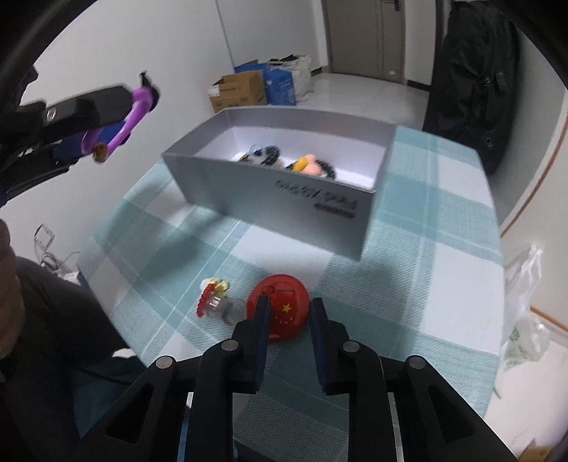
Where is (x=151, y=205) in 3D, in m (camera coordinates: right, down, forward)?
(-0.163, -0.048, 0.217)

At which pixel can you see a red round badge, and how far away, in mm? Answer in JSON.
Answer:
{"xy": [284, 302], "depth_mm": 118}

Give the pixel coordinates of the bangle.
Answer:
(137, 107)

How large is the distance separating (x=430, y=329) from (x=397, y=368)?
0.067 m

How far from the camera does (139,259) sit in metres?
0.173

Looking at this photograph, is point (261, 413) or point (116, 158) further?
point (116, 158)

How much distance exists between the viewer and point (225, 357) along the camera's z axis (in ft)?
0.224

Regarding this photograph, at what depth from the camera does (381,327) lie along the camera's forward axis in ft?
0.388

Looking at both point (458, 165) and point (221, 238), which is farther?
point (458, 165)

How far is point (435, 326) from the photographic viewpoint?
4.35 inches

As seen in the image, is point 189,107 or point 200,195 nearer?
point 200,195

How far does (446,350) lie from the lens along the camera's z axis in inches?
3.93

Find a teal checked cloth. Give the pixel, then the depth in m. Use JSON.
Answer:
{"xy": [444, 284], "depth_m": 0.124}

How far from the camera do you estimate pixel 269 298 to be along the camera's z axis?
0.120 meters

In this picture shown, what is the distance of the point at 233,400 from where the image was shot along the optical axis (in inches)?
4.05

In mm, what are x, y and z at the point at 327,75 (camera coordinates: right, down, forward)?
(401, -1835, 1797)

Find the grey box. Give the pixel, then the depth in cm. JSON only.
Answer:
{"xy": [284, 199], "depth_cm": 13.1}

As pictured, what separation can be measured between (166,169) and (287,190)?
0.760 ft

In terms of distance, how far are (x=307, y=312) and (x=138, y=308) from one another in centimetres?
13.8

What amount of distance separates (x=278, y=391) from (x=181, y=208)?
0.624 ft

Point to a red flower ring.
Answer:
[213,302]

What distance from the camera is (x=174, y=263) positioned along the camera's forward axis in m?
0.166
